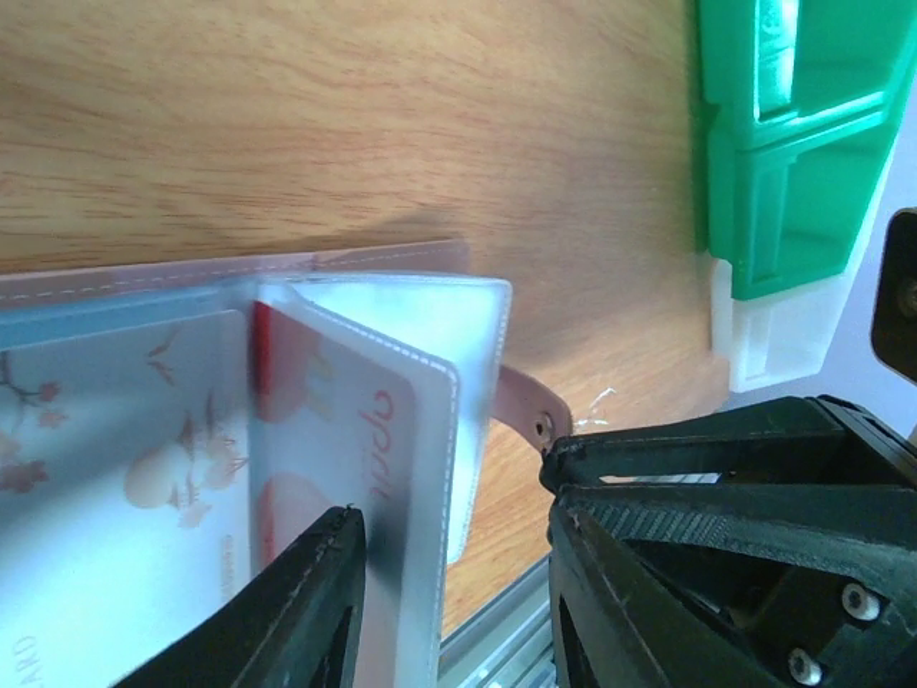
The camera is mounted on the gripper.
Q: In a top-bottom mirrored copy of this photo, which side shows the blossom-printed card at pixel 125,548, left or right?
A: Left
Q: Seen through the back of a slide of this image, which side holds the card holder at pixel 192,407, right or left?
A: Right
